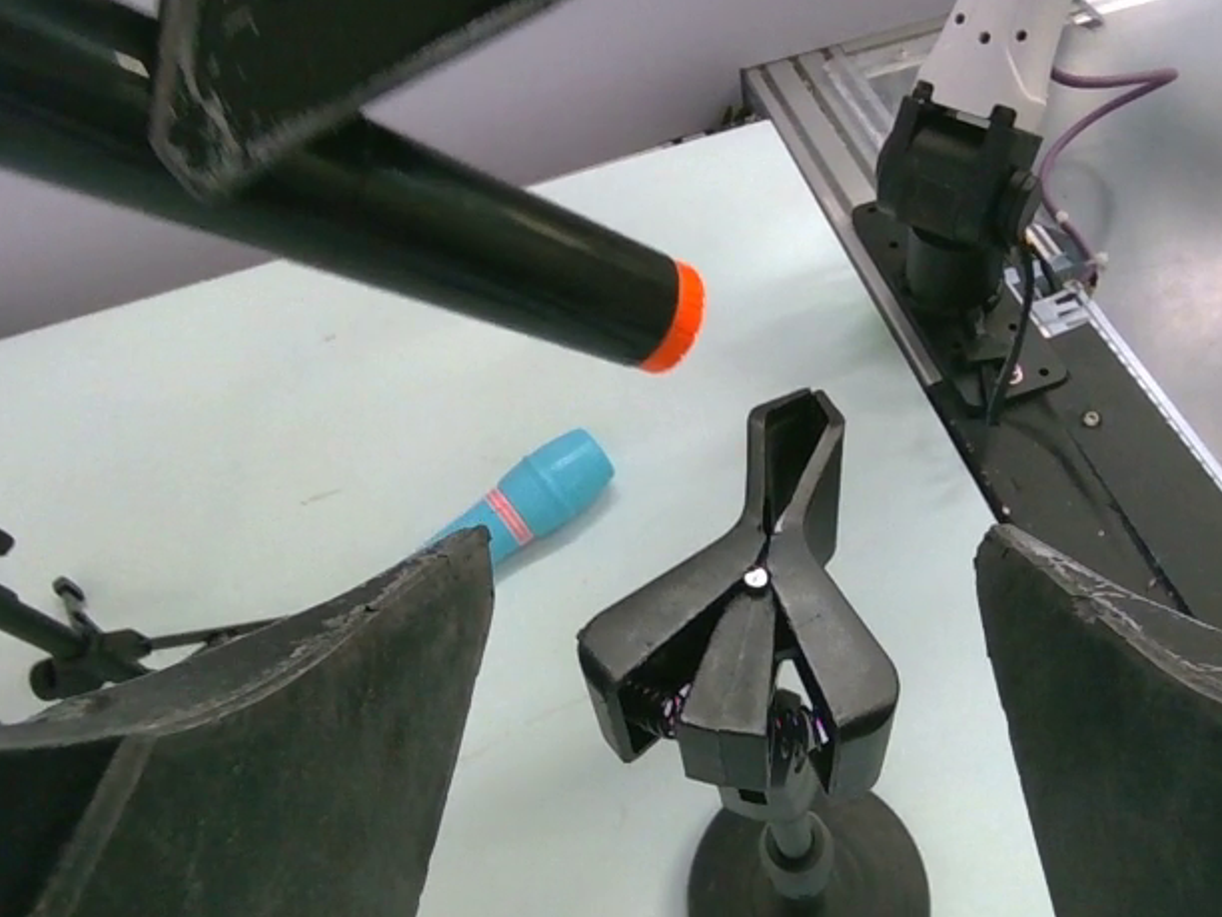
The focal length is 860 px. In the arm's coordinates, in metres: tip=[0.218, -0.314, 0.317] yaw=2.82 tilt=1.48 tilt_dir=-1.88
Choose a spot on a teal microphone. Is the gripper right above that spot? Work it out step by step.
Teal microphone: at (556, 482)
Spot straight below the gripper: (733, 558)
Offset right in the image ~ -0.137 m
Offset up in the image ~ 0.193 m
Image right, in the arm's axes = (cos(yaw), sin(yaw)) = (cos(2.82), sin(2.82)) = (-0.949, 0.316)
Image up, in the arm's axes = (-sin(yaw), cos(yaw)) = (-0.316, -0.949)
Move = offset right * image right + offset up * image up = -0.137 * (-0.949, 0.316) + 0.193 * (-0.316, -0.949) = (0.069, -0.226) m
Goal = tip + move = (0.218, -0.314) + (0.069, -0.226) = (0.287, -0.540) m
Length of the move = sqrt(0.069**2 + (-0.226)**2) = 0.236 m
Lined up (within 0.02 m)? 0.236 >= 0.02, so no
